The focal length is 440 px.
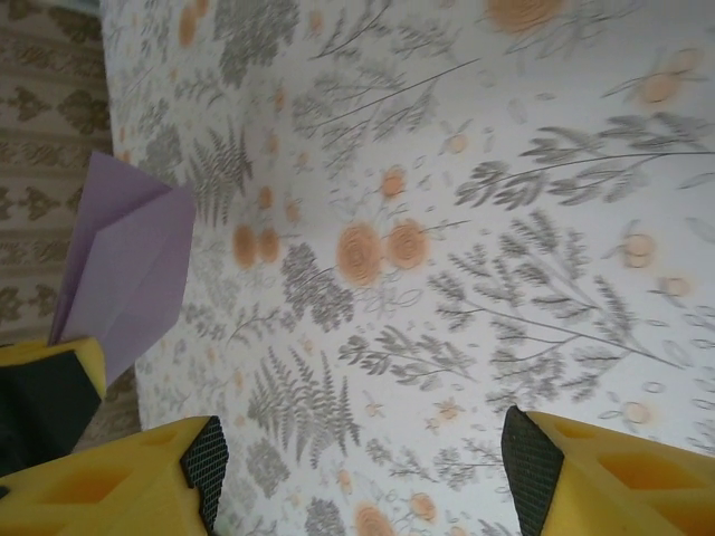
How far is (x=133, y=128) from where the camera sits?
0.573 meters

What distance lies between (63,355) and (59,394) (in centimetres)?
1.9

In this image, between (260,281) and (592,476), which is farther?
(260,281)

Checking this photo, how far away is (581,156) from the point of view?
0.186 meters

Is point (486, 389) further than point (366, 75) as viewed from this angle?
No

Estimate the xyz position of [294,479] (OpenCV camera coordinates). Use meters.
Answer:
(-0.057, 0.180, 0.369)

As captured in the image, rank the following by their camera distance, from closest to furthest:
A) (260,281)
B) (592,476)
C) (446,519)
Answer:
1. (592,476)
2. (446,519)
3. (260,281)

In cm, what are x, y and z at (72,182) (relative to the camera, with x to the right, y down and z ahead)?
(-43.3, -12.8, 64.7)

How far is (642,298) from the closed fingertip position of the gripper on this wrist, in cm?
14.0

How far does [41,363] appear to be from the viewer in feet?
0.691

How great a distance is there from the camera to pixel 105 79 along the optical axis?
68.2 centimetres

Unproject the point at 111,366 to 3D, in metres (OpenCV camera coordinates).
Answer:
(-0.148, 0.059, 0.256)

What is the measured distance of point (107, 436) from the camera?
68.4 cm

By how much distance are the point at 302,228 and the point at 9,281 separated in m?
0.518

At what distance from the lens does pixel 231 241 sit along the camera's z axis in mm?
409

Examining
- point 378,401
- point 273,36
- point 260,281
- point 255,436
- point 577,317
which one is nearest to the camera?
point 577,317

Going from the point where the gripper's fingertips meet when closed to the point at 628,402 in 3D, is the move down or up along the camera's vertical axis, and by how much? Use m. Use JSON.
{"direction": "down", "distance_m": 0.021}

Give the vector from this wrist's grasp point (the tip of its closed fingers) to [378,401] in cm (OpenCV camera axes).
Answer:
(1.0, 5.3, 19.4)

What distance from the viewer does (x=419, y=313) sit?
25.7 centimetres

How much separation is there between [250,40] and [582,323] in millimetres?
329

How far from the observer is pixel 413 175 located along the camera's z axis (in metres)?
0.250

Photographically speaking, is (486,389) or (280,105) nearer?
(486,389)

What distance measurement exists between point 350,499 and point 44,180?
0.620 metres

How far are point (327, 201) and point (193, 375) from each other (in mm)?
309

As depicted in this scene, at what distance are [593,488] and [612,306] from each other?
14.2 cm

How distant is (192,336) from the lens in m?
0.493

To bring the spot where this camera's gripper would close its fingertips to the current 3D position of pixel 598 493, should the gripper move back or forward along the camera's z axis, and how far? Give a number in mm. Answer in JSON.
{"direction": "back", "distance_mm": 34}
